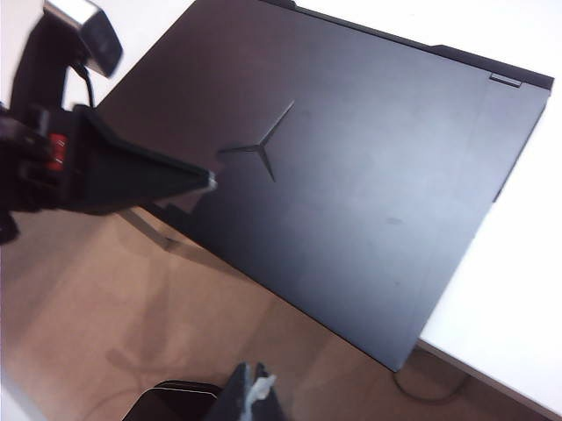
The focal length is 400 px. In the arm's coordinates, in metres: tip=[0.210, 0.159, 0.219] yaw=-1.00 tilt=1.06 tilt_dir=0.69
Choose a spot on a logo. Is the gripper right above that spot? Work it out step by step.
Logo: pixel (262, 149)
Where the gripper would land: (329, 401)
Error right in the picture ≈ -0.051 m
Error up in the picture ≈ 0.192 m
Picture right, in the arm's axes = (cos(yaw), sin(yaw)) = (cos(-1.00), sin(-1.00)) = (0.540, -0.841)
Picture up, in the arm's axes = (-sin(yaw), cos(yaw)) = (0.841, 0.540)
Move = error right · picture right + error up · picture up = -0.051 · (0.540, -0.841) + 0.192 · (0.841, 0.540) = (0.134, 0.147) m
New position = tip + move = (0.210, 0.159) + (0.134, 0.147) = (0.344, 0.306) m
Distance to move = √(0.134² + 0.147²) = 0.199 m
Lined up (within 0.02 m)? 0.199 ≥ 0.02, so no
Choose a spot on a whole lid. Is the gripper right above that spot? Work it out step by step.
Whole lid: pixel (350, 185)
Where the gripper would land: (329, 401)
Error right in the picture ≈ 0.021 m
Error up in the picture ≈ 0.147 m
Picture right, in the arm's axes = (cos(yaw), sin(yaw)) = (cos(-1.00), sin(-1.00)) = (0.540, -0.841)
Picture up, in the arm's axes = (-sin(yaw), cos(yaw)) = (0.841, 0.540)
Move = error right · picture right + error up · picture up = 0.021 · (0.540, -0.841) + 0.147 · (0.841, 0.540) = (0.135, 0.062) m
New position = tip + move = (0.210, 0.159) + (0.135, 0.062) = (0.345, 0.221) m
Distance to move = √(0.135² + 0.062²) = 0.149 m
Lined up (within 0.02 m)? 0.149 ≥ 0.02, so no
